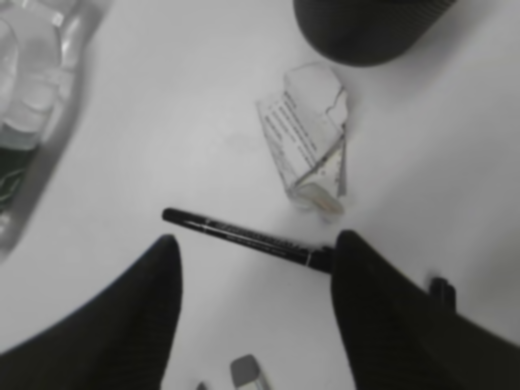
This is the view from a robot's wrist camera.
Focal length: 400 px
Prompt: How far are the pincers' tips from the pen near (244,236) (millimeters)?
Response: ~115mm.

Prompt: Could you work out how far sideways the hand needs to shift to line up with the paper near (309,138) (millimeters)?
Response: Right: 29mm.

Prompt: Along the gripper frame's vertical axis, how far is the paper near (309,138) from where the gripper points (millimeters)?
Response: Up: 6mm.

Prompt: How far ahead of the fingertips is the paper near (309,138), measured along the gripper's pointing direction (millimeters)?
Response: ~101mm.

